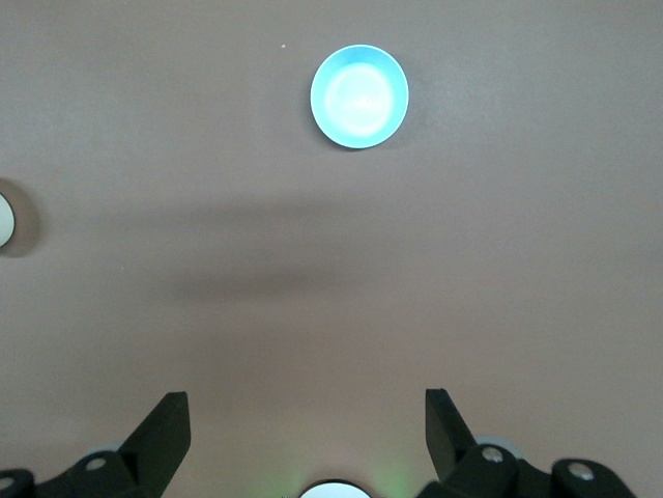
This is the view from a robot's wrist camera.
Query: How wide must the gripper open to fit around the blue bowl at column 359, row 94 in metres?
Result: 0.124
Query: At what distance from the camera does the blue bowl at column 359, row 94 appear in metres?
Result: 0.527
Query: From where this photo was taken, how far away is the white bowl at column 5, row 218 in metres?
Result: 0.568
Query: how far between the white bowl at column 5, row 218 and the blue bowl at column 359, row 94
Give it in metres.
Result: 0.530
